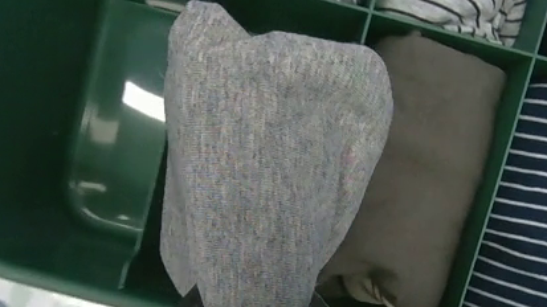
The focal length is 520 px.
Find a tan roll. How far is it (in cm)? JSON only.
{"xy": [420, 168], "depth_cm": 18.5}
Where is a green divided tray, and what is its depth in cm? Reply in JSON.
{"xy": [11, 234], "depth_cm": 18.8}
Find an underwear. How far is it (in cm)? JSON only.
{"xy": [269, 154], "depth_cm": 10.7}
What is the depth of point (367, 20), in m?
0.17
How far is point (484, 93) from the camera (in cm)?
18.2
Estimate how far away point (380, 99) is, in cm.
12.7
